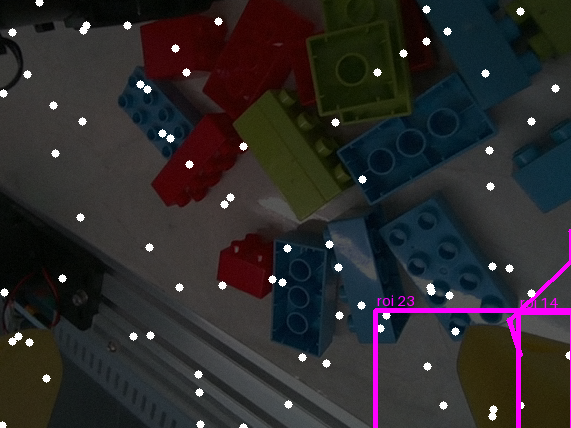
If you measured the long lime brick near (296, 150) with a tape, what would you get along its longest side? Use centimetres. 6.3cm or so.
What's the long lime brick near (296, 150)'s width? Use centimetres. 3.7cm or so.
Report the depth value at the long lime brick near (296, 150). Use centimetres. It's roughly 21.8cm from the lens.
